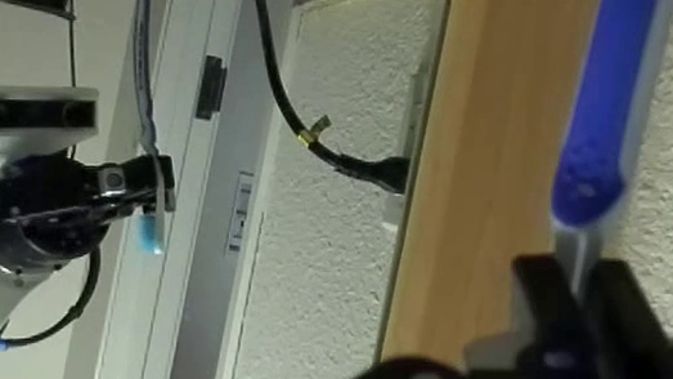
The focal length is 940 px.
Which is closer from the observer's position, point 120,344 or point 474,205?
point 474,205

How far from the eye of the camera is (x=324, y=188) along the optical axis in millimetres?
801

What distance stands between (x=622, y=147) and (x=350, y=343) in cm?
56.5

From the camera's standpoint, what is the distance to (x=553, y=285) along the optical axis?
153 mm

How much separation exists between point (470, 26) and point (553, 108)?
0.160 feet

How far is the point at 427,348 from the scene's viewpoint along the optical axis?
37.2cm

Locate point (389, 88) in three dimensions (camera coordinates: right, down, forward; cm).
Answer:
(4.0, -7.5, 70.7)

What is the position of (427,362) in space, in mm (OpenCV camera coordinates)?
(12, 22, 121)

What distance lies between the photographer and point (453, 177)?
37.2 cm

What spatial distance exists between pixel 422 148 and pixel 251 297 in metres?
0.59

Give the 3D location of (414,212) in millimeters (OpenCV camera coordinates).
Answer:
(32, 9, 381)

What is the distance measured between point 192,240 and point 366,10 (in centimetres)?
121.1

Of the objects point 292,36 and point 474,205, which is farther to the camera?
point 292,36

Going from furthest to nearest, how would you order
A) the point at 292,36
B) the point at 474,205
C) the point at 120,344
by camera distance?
the point at 120,344 > the point at 292,36 > the point at 474,205

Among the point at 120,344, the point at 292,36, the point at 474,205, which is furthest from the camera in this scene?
the point at 120,344

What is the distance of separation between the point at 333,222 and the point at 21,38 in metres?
1.30

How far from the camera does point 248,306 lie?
0.95m

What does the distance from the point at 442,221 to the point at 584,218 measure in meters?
0.22

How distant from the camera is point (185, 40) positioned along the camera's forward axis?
189.6cm

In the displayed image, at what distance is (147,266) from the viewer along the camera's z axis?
6.226 feet

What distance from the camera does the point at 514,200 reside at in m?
0.38

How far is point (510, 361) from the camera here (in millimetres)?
136

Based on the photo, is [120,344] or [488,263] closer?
[488,263]
